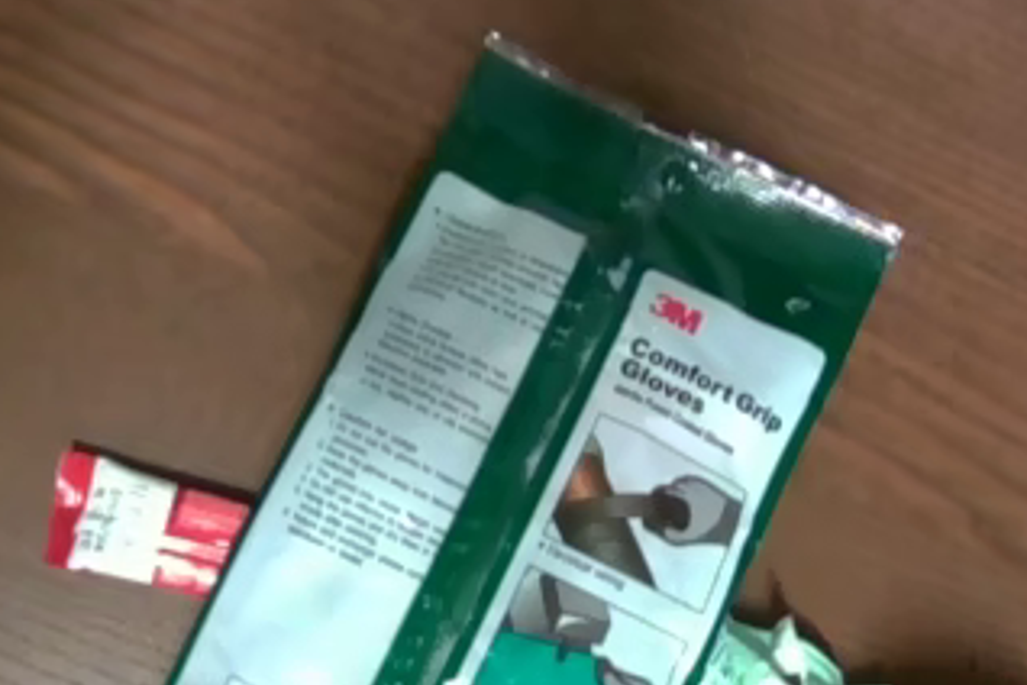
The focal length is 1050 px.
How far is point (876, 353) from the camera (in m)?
0.344
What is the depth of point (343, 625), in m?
0.291
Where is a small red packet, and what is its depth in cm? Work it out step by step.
Location: (146, 531)
Edge pixels: (57, 502), (226, 557)
Span in the image = sqrt((226 - 57)^2 + (557 - 502)^2) = 178 px
True span ≈ 5.1 cm
Depth = focal length * true span / span in the image = 1050 * 5.1 / 178 = 30.1 cm
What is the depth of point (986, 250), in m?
0.354
